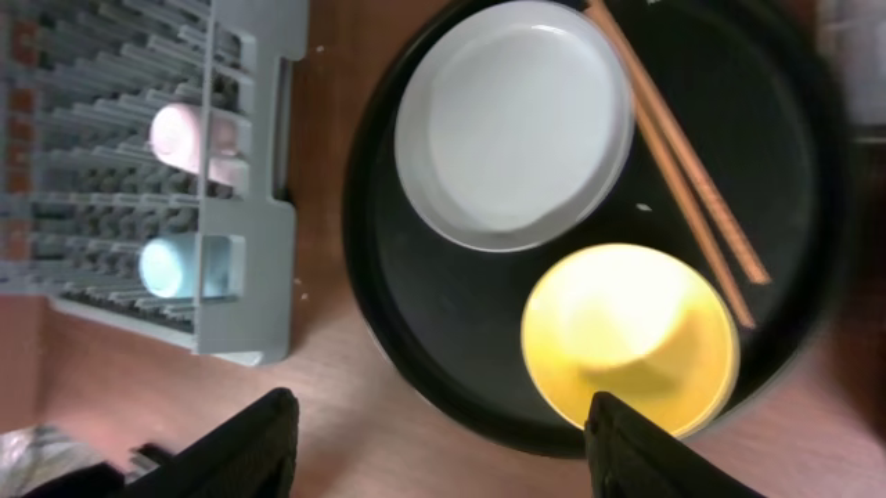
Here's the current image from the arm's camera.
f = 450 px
[INFO] gripper translation to the black tray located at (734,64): right: 18.6 cm, then up: 6.0 cm, then forward: 23.5 cm
[INFO] the yellow bowl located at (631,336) horizontal side vs hand: right
[INFO] remaining stroke from the fingertips to the yellow bowl: 18.4 cm
